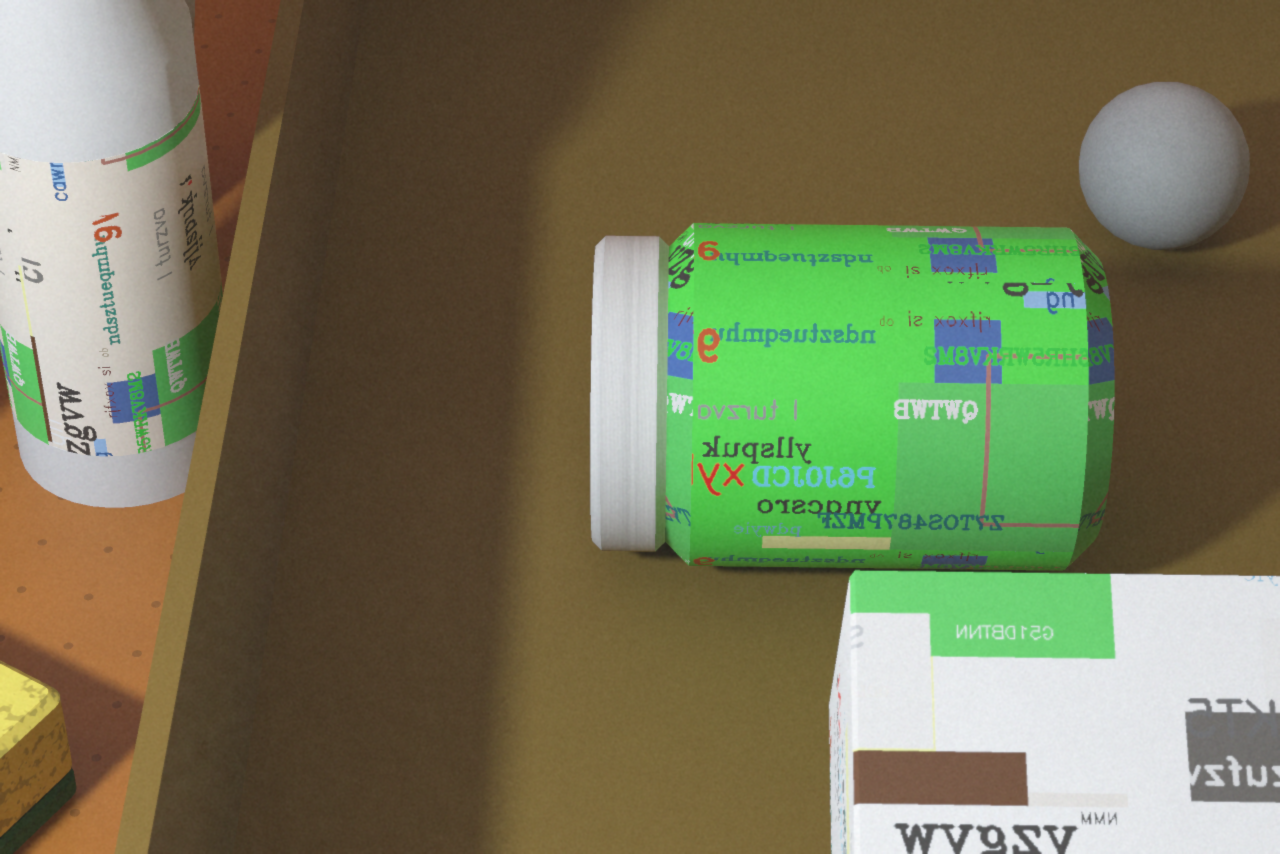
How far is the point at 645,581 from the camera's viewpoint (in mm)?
615

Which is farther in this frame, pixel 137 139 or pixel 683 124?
pixel 683 124

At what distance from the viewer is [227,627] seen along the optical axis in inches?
21.57

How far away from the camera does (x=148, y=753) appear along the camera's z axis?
0.481 meters

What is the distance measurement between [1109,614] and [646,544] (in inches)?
6.45

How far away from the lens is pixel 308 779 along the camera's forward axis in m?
0.573

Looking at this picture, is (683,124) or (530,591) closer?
(530,591)

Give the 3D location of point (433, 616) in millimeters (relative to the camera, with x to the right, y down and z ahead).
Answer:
(-43, 39, 607)

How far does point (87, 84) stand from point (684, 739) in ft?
0.568

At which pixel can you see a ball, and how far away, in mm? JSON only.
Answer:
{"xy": [1164, 165], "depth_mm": 674}

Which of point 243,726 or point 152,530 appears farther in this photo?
point 152,530

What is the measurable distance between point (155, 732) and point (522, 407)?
18.9 centimetres

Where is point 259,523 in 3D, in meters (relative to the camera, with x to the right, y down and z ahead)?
(-0.077, 0.019, 0.590)

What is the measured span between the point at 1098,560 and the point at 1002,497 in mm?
53

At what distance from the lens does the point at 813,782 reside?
1.880 feet

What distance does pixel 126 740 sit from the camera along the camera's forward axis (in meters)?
0.585

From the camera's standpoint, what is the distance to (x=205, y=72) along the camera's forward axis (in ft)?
2.498

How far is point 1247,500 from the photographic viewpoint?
635 millimetres
